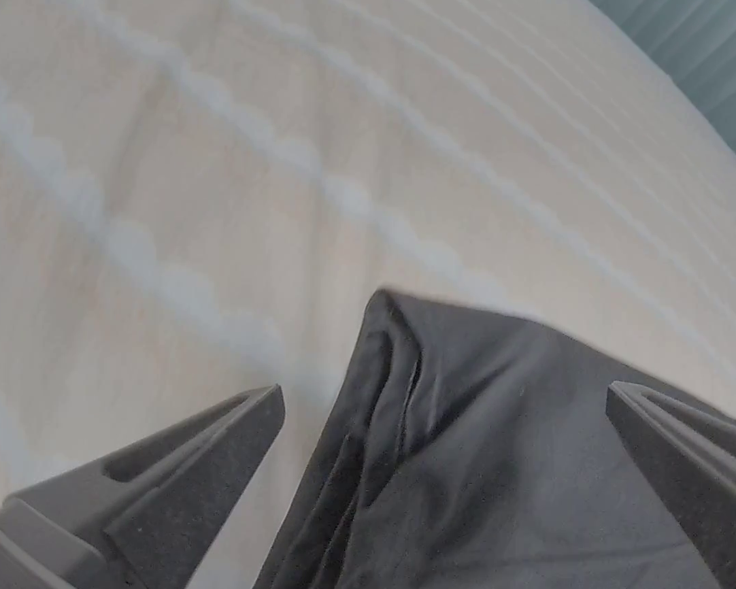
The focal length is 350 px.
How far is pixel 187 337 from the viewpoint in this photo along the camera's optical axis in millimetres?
122

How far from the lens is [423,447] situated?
132 millimetres

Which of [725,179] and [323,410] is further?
[725,179]

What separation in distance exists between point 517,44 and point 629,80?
34.8 centimetres

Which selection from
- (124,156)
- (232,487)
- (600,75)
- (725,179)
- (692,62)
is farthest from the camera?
(692,62)

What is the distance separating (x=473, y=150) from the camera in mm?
204

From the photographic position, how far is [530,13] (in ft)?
1.19

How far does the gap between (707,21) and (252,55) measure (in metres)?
1.55

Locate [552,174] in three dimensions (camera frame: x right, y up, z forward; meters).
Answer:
(0.135, 0.087, 0.227)

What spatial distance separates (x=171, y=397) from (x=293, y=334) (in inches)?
1.88

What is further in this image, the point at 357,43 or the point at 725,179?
the point at 725,179

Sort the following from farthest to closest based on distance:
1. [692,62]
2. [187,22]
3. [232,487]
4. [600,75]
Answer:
1. [692,62]
2. [600,75]
3. [187,22]
4. [232,487]

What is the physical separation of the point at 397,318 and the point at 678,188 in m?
0.45

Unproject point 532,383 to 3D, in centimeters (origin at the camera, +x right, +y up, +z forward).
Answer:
(7.7, -4.6, 15.9)

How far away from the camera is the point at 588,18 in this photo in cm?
53.0

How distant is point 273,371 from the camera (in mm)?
129

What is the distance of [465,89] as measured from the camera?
22.6 centimetres

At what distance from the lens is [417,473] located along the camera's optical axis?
0.13 meters

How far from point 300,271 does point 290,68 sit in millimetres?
121

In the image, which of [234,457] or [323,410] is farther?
[323,410]

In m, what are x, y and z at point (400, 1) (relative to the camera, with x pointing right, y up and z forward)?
(0.017, 0.254, 0.243)

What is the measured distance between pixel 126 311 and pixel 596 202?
0.990ft

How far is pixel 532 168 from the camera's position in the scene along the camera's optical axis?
221mm
